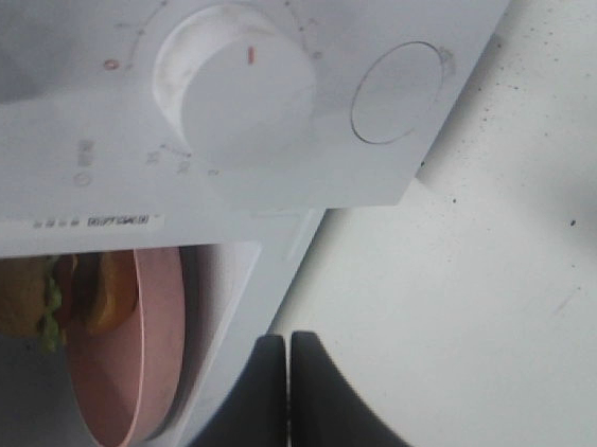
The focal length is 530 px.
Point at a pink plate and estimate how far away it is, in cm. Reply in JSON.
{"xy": [124, 370], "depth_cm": 36.9}
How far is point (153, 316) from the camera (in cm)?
27.1
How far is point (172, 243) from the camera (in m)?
0.17
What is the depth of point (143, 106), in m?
0.13
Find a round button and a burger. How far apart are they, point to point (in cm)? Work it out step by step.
Round button: pixel (233, 82), depth ≈ 11.6 cm
Burger: pixel (25, 297), depth ≈ 31.3 cm
Difference in the image plane ≈ 15.4 cm
Depth difference = 31.3 - 11.6 = 19.7 cm
Straight-line distance = sqrt(difference in the image plane^2 + depth difference^2) = sqrt(15.4^2 + 19.7^2) = 25.0 cm
